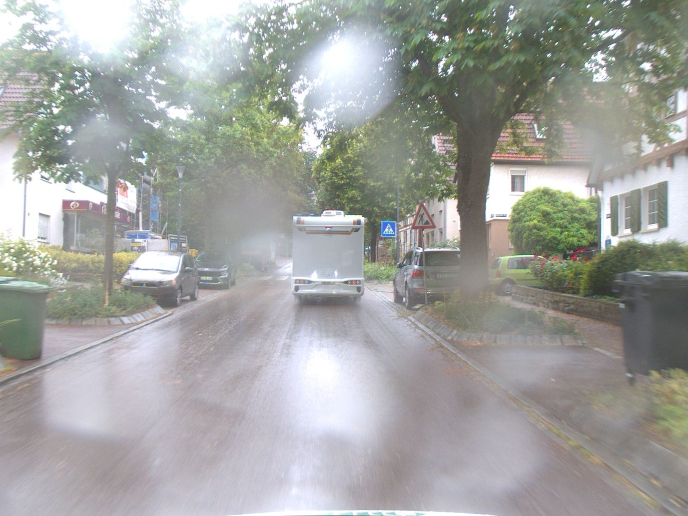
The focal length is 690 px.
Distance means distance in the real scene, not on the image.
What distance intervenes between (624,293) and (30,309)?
26.0 ft

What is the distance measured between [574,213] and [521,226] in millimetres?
2230

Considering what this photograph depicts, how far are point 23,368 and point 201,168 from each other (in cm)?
2575

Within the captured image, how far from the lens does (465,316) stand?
1372 centimetres

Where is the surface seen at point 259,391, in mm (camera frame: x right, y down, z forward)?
(-957, 1435, 7861)

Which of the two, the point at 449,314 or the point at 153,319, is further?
the point at 153,319

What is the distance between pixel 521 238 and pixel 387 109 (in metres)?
14.6

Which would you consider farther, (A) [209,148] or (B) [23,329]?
(A) [209,148]

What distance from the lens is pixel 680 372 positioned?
23.2 ft

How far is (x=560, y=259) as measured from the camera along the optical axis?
78.6ft

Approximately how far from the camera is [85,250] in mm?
35588

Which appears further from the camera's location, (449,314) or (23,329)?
(449,314)

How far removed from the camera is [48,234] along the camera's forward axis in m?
32.1

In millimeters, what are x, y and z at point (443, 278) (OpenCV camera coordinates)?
(2806, 559, 19568)

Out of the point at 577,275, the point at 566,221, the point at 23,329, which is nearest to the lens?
the point at 23,329

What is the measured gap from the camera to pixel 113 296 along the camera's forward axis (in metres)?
15.6

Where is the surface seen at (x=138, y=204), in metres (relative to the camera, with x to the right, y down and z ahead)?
(-15.98, -3.95, 53.77)

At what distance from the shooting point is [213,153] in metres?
32.0

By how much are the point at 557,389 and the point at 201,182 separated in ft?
101

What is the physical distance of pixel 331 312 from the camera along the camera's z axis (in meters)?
20.9

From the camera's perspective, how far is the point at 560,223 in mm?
28831

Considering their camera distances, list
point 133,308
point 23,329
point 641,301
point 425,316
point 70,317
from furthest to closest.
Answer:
point 425,316 → point 133,308 → point 70,317 → point 23,329 → point 641,301

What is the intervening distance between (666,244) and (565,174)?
1907cm
